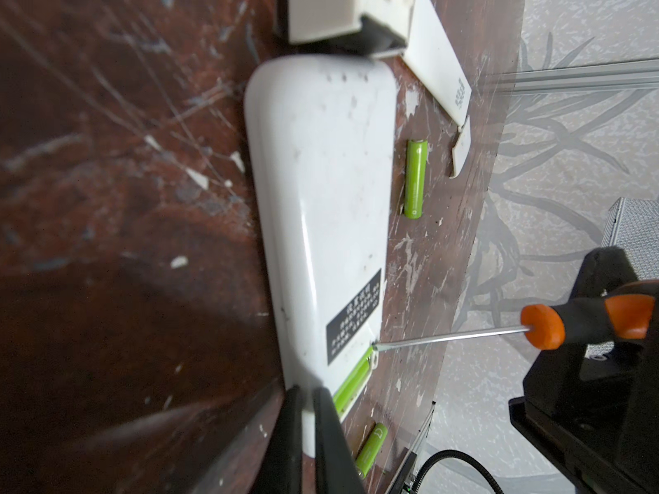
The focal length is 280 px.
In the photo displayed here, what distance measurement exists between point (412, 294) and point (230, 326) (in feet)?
0.67

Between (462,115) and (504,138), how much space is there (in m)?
0.57

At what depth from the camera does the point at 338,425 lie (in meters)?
0.08

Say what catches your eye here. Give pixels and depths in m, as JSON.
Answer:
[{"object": "screwdriver", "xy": [587, 321], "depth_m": 0.122}]

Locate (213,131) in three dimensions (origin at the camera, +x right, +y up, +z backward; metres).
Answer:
(-0.025, 0.023, -0.058)

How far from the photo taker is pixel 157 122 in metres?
0.05

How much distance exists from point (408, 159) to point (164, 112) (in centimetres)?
13.7

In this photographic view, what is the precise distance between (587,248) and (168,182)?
30.40 inches

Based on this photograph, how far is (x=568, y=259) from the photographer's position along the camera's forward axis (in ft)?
2.00

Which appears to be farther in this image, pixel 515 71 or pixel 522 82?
pixel 522 82

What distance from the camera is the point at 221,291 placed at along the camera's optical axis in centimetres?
6.9

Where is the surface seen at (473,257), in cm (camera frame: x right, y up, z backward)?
(33.6, -2.4, -68.5)

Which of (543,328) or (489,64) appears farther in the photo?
(489,64)

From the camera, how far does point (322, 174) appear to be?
6.7 cm

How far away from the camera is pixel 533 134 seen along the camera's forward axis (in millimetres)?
665

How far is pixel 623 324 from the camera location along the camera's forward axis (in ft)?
0.40

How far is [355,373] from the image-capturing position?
0.390 feet

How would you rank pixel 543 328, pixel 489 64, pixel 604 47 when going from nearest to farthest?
pixel 543 328 < pixel 489 64 < pixel 604 47
